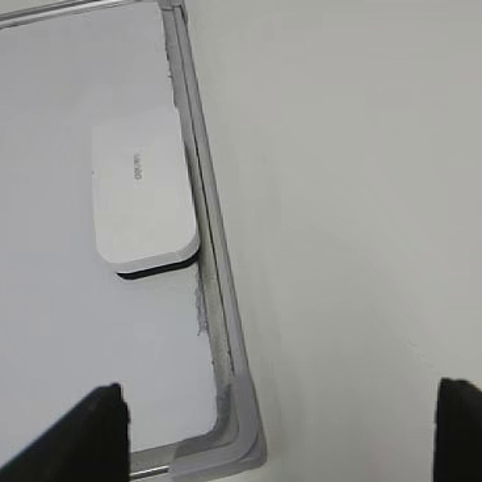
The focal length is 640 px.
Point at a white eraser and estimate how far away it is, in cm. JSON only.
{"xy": [145, 219], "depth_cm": 38.1}
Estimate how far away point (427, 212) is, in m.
0.403
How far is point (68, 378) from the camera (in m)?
0.352
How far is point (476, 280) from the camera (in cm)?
37.0
